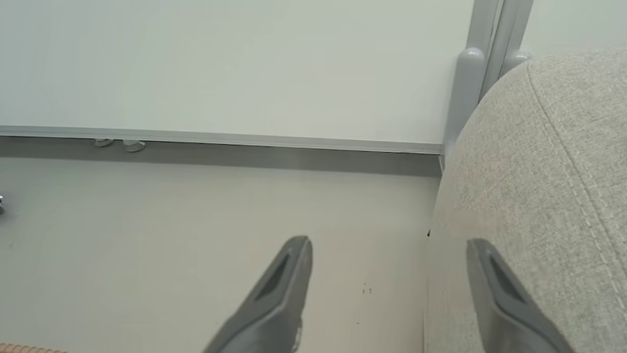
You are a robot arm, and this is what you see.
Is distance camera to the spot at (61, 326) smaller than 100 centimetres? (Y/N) Y
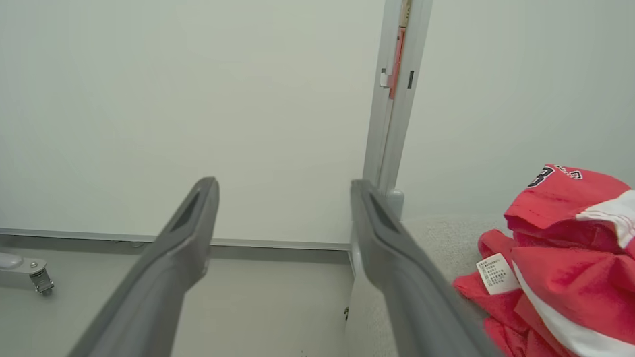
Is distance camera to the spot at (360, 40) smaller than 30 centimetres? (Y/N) N
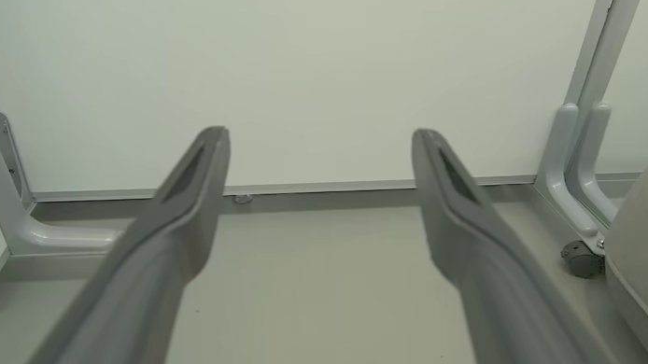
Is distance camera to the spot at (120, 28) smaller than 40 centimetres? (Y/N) N
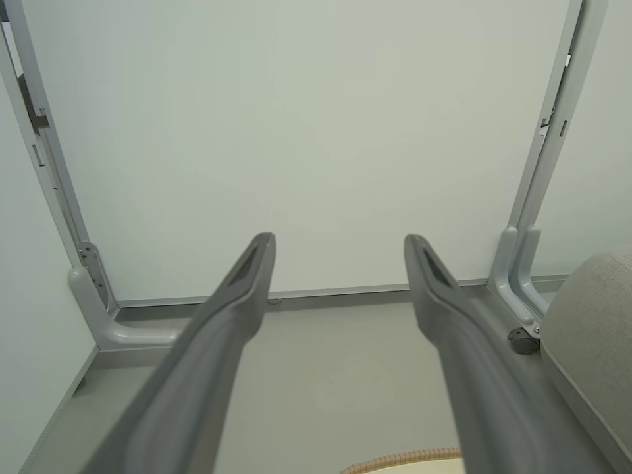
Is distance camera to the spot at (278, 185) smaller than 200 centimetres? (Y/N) Y
